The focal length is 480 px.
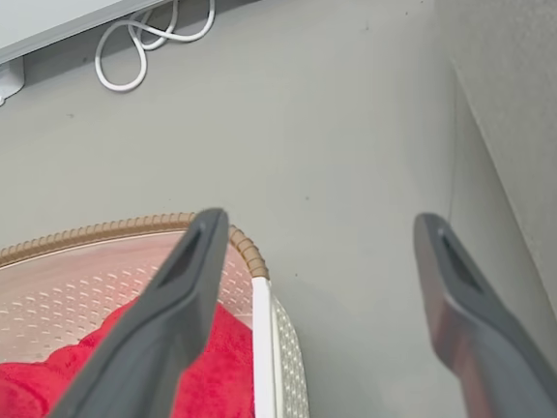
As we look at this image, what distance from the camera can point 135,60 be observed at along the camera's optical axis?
27.62 inches

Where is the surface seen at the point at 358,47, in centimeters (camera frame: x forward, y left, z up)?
(57.0, -9.7, 19.8)

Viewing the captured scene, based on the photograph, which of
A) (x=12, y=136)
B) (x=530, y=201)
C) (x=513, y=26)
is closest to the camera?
(x=513, y=26)

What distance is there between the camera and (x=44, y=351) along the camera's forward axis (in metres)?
0.43

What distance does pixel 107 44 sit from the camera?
745 mm

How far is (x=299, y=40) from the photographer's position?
2.011ft

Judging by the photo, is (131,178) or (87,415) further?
(131,178)

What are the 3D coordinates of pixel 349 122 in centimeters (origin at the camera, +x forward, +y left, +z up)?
(51.8, -7.8, 9.6)

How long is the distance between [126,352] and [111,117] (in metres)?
0.63

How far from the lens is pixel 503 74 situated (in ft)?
0.76

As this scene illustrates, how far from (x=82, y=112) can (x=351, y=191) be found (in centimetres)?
42.1

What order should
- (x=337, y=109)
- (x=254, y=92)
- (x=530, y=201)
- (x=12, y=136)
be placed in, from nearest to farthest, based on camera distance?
(x=530, y=201) → (x=337, y=109) → (x=254, y=92) → (x=12, y=136)

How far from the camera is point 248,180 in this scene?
0.52m

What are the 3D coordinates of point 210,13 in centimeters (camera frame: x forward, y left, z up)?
(69.8, 10.0, 28.8)

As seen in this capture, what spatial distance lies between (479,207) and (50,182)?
0.52 m

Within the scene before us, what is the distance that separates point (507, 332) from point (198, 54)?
2.151ft

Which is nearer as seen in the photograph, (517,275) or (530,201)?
(530,201)

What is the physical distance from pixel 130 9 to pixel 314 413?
565 mm

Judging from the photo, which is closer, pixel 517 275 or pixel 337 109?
pixel 517 275

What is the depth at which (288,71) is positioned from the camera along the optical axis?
589 mm

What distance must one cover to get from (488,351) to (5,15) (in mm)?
749

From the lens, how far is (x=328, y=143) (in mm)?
512

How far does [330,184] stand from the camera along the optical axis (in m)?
0.48
